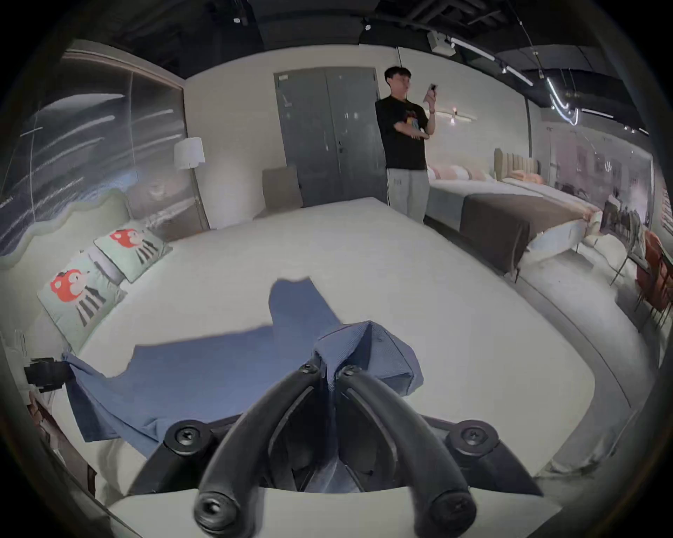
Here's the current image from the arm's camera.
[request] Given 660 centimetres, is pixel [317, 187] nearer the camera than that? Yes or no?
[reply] Yes.
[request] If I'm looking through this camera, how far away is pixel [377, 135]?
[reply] 242.2 centimetres from the camera.
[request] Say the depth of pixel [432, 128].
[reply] Pixel [432, 128] sits about 114.0 centimetres away.
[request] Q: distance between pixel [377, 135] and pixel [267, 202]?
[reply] Around 189.1 centimetres.
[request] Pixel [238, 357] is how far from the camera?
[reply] Pixel [238, 357] sits about 31.0 centimetres away.
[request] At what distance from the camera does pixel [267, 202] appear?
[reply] 185.6 centimetres.
